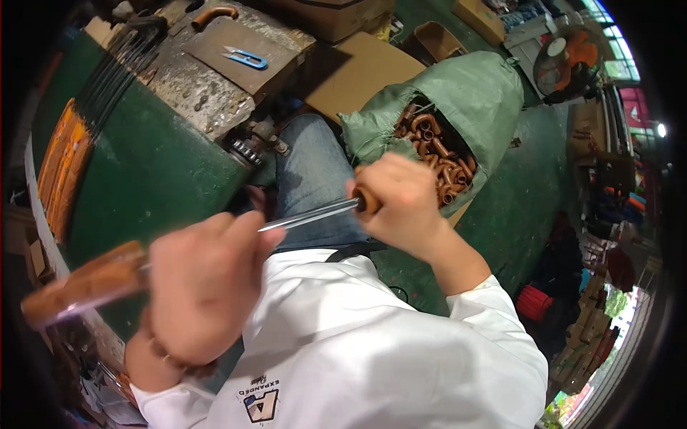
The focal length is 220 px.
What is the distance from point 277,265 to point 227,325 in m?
0.30

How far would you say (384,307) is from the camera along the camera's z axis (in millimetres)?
304

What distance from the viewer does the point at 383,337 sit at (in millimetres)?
236

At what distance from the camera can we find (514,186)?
1505 millimetres

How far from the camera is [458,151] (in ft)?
1.97

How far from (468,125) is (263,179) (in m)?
0.96

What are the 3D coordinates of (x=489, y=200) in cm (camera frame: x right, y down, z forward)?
(118.6, -16.3, 146.6)

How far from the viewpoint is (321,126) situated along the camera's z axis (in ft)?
1.61

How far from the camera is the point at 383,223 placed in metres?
0.21

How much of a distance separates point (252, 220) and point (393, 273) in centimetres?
130.9

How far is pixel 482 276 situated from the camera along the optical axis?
0.29 m

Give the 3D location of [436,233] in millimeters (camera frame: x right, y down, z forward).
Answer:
(111, 15, 240)

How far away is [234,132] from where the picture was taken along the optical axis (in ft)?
1.16

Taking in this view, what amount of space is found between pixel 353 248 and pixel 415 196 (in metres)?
0.29

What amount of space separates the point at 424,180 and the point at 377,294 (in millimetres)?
201

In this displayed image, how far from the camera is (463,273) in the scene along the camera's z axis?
0.927 ft

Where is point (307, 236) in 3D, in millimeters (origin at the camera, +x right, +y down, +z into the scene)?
(-70, 34, 458)

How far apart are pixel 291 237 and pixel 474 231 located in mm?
1489
